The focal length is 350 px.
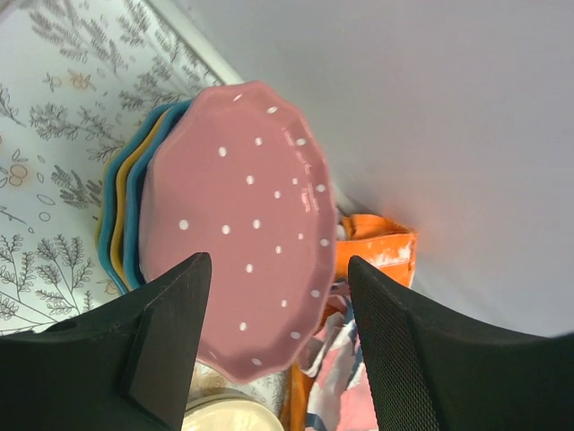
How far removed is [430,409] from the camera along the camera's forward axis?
6.7 centimetres

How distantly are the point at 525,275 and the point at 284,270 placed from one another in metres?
0.378

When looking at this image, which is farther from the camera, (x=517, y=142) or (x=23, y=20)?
(x=517, y=142)

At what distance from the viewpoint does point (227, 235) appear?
224mm

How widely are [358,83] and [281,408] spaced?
1.140 feet

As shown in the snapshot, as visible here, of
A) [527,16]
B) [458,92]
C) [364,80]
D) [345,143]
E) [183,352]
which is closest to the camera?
[183,352]

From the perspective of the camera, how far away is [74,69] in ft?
0.785

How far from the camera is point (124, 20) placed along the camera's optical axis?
0.258 metres

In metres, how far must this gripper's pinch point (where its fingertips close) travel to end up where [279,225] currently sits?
0.112

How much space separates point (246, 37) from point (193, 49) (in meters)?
0.047

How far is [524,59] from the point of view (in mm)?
219

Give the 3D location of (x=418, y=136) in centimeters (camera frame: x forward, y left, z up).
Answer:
(32.0, -12.7, 7.6)

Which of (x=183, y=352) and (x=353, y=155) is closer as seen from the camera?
(x=183, y=352)

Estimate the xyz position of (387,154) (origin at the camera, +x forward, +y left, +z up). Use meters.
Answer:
(0.363, -0.112, 0.066)

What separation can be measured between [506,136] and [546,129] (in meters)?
0.027

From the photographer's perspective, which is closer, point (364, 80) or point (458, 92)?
point (458, 92)

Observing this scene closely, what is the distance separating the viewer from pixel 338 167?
0.423 m

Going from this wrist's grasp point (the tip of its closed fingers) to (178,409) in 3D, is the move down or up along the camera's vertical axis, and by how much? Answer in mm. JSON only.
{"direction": "down", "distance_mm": 40}

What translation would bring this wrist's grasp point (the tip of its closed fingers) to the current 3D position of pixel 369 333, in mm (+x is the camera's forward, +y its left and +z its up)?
(-41, -29, -18)

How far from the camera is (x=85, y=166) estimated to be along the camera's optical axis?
24.8cm

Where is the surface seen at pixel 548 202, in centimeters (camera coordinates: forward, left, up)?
(32.2, -24.9, 1.5)

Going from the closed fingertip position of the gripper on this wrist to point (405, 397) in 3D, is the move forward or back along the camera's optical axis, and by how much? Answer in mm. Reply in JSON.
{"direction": "back", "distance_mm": 71}

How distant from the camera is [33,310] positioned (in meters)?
0.234

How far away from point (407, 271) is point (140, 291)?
1.424 feet

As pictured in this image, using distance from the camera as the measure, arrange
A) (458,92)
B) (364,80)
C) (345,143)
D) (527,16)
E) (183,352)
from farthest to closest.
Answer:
(345,143) > (364,80) > (458,92) > (527,16) > (183,352)

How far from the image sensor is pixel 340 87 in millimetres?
308

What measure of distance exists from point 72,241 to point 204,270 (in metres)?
0.158
